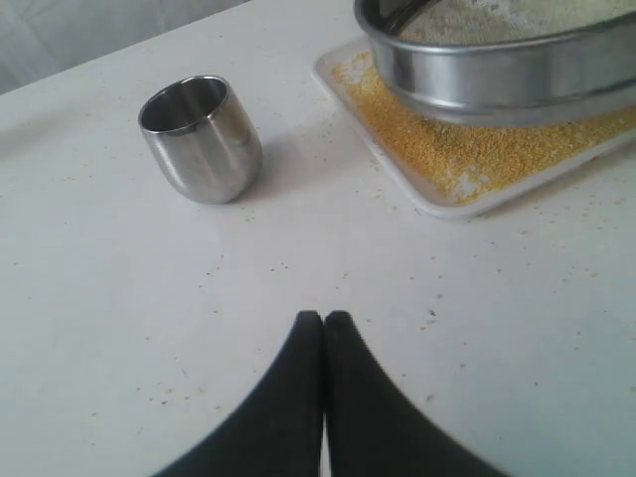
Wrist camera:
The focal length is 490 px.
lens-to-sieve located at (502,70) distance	0.239 meters
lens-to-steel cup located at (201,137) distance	0.320 meters
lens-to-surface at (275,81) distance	0.480 meters
